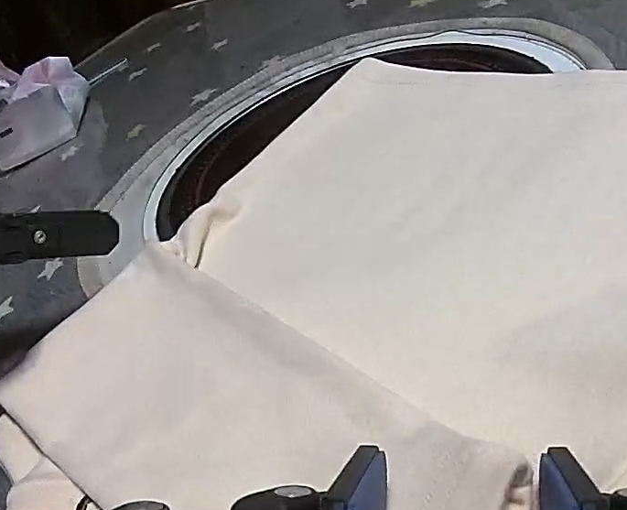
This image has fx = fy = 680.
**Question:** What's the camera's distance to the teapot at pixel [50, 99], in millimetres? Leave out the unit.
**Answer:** Can't see any teapot.

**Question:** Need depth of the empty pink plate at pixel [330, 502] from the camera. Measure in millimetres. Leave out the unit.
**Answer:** Not in frame.

